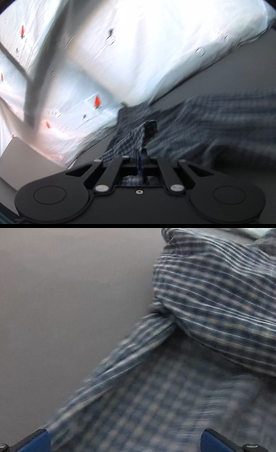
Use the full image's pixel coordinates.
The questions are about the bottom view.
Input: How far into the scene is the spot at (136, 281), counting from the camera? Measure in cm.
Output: I'd say 33.6cm.
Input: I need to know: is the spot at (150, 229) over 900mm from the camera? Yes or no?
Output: No
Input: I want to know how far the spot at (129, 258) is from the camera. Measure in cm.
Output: Approximately 38.5cm.
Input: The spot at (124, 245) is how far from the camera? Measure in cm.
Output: 41.8cm, roughly.
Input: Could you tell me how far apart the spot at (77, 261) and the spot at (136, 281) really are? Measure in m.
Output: About 0.121m, straight-line.
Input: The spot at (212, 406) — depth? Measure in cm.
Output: 19.7cm, roughly.
